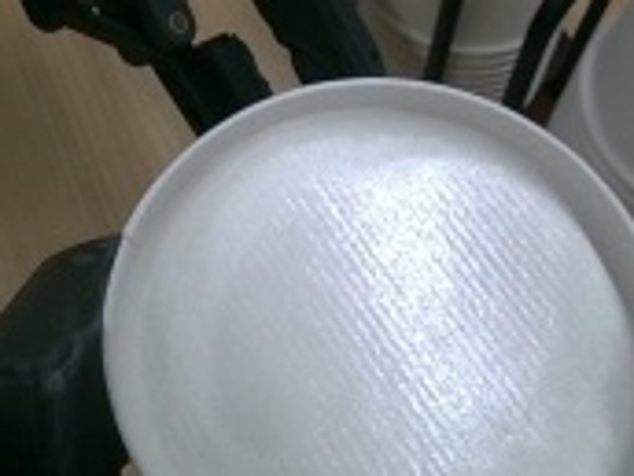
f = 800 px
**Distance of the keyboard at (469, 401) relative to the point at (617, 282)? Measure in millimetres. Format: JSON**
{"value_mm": null}

**Give the depth of the point at (119, 415) relative to the camera. Measure in millimetres. Format: JSON**
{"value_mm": 78}

